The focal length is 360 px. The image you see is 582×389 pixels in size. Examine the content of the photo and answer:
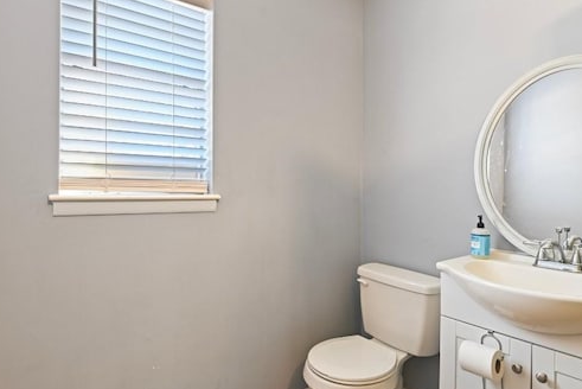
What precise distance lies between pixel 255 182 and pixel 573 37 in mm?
1383

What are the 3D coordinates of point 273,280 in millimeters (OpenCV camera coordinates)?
(-93, 433, 1817)

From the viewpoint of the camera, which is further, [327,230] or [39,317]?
[327,230]

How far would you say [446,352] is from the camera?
1.42 metres

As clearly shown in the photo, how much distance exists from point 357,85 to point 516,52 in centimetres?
82

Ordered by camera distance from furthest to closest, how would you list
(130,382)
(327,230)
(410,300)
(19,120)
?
1. (327,230)
2. (410,300)
3. (130,382)
4. (19,120)

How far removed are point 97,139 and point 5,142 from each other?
0.96ft

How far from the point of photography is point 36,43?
120 centimetres

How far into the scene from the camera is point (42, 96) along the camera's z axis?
122cm

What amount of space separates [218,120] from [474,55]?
3.96ft

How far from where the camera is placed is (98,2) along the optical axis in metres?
1.36

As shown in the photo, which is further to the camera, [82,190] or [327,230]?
[327,230]

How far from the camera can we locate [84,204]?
1.29 m

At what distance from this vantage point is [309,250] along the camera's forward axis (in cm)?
196

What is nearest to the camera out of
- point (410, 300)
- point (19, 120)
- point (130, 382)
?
point (19, 120)

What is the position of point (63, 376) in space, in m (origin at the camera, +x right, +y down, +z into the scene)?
(-0.83, 0.66, 1.27)

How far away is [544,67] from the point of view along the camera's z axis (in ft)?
4.77

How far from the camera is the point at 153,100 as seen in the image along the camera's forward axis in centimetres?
150

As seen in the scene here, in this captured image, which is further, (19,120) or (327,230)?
(327,230)

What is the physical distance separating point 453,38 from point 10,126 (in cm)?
188

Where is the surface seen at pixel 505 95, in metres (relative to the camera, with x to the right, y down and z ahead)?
(0.90, -0.42, 1.55)

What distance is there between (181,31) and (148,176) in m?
0.65

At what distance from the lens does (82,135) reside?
4.35ft
